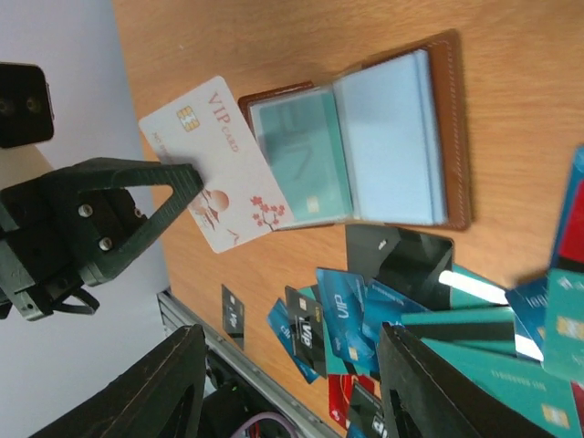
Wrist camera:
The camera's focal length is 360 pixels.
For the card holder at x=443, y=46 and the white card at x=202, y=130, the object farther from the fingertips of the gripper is the card holder.
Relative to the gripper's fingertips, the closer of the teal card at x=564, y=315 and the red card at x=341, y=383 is the teal card.
